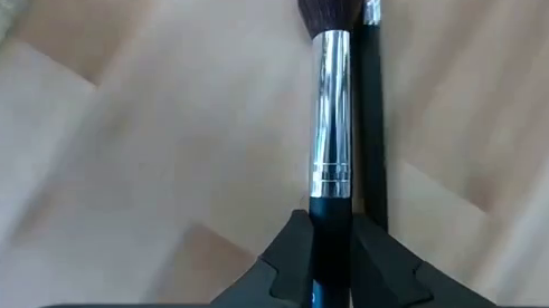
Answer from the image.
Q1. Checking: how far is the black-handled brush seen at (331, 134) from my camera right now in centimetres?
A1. 9.4cm.

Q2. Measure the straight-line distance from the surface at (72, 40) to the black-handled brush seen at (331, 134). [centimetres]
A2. 7.3cm.

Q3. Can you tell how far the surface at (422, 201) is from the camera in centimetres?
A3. 10.2cm.

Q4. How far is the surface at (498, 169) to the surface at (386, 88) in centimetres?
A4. 4.1cm.

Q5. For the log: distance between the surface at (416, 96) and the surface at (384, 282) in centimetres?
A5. 5.7cm.

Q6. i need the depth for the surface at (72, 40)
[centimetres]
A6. 10.1cm.

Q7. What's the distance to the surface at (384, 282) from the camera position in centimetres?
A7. 6.9cm.

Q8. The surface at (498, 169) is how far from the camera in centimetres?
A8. 10.2cm.

